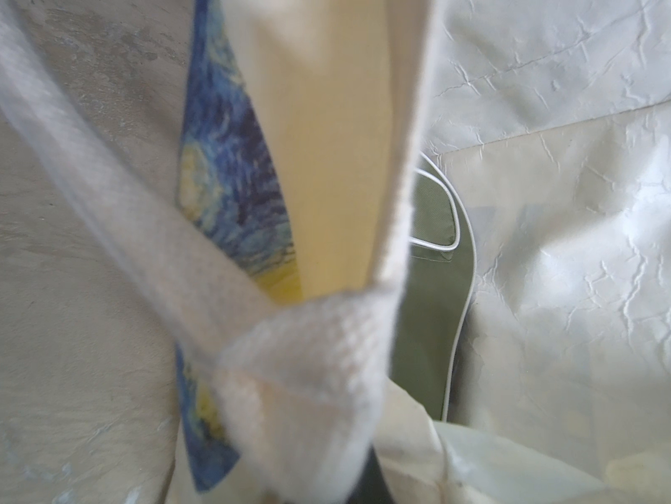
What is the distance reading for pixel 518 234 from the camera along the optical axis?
22.5 centimetres

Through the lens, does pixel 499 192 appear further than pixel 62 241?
Yes

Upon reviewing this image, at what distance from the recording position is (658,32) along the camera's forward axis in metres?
0.135

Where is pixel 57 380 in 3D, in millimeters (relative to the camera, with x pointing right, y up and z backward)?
(-147, -64, -156)

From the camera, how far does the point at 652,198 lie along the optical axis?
0.163m

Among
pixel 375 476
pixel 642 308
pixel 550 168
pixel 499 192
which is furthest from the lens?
pixel 499 192

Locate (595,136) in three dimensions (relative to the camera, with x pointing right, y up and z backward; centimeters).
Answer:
(17.1, 7.1, -17.8)

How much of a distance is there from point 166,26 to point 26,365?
0.856ft

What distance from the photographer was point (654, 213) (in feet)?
0.540

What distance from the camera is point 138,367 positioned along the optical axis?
176 mm

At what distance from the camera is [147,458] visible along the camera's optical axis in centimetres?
16.7

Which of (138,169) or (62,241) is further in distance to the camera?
(138,169)

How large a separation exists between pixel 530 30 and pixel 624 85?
0.064 metres

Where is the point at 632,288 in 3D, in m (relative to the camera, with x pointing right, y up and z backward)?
(0.192, -0.022, -0.175)

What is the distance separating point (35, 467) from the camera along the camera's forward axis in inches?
5.66

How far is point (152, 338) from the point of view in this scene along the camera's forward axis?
0.183m

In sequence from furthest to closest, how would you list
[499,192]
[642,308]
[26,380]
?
[499,192]
[642,308]
[26,380]

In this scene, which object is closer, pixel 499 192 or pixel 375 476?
pixel 375 476

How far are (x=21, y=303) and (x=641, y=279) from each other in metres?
0.363

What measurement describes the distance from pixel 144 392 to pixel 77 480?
42mm

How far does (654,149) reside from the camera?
0.158m

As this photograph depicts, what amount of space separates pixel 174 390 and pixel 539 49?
0.957 ft

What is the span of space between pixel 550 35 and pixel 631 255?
0.450ft
